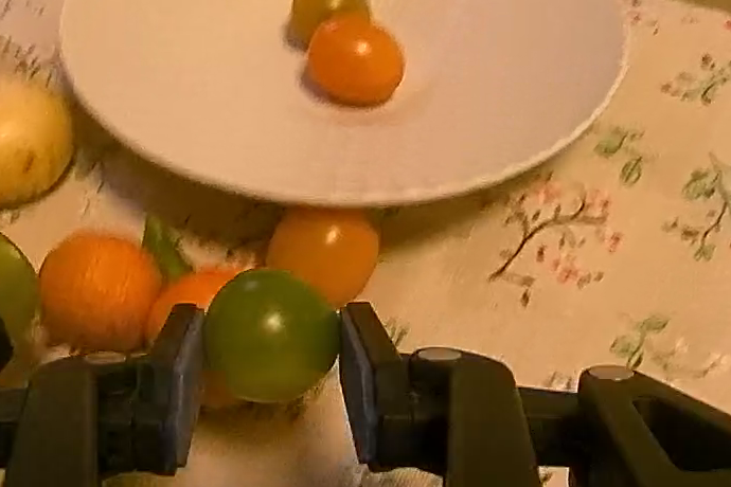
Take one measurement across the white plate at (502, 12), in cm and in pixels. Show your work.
True size ≈ 20.3 cm
Endpoints: (62, 22), (625, 47)
Size in the image = sqrt((625 - 62)^2 + (47 - 22)^2) = 564 px
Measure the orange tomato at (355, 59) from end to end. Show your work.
True size ≈ 3.5 cm
Endpoints: (307, 59), (404, 59)
Size in the image = 404 - 307 = 97 px
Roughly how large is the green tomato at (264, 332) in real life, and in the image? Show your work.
True size ≈ 2.6 cm
Endpoints: (222, 288), (313, 383)
Size in the image = sqrt((313 - 222)^2 + (383 - 288)^2) = 132 px
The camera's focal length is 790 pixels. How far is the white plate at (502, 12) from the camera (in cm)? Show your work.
Depth = focal length * true size / size in the image = 790 * 20.3 / 564 = 28.4 cm
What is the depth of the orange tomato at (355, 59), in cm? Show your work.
Depth = focal length * true size / size in the image = 790 * 3.5 / 97 = 28.5 cm
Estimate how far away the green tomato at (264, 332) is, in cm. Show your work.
Depth = focal length * true size / size in the image = 790 * 2.6 / 132 = 15.6 cm
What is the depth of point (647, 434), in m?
0.074
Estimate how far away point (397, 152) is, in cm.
25.1
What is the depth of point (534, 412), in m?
0.094
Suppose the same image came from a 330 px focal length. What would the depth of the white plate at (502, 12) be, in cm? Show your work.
Depth = focal length * true size / size in the image = 330 * 20.3 / 564 = 11.9 cm
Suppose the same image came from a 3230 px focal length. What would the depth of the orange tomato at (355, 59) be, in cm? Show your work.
Depth = focal length * true size / size in the image = 3230 * 3.5 / 97 = 116.5 cm
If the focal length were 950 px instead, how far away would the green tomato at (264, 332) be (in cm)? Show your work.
Depth = focal length * true size / size in the image = 950 * 2.6 / 132 = 18.7 cm
